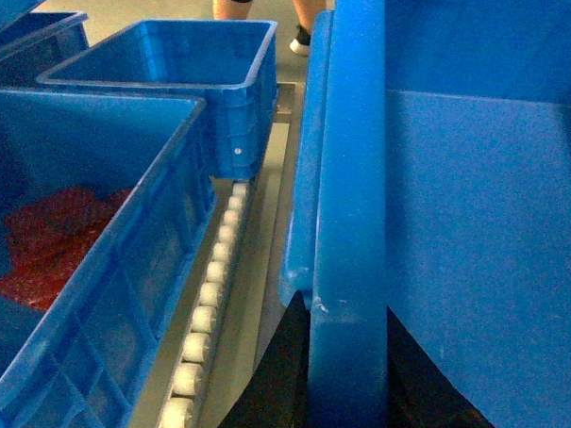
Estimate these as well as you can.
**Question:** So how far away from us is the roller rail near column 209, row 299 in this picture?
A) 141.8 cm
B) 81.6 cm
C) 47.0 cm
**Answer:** C

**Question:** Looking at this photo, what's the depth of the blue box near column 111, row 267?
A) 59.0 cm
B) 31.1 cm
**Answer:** B

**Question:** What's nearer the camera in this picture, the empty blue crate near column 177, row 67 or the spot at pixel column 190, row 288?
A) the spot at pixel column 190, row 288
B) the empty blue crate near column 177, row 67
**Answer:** A

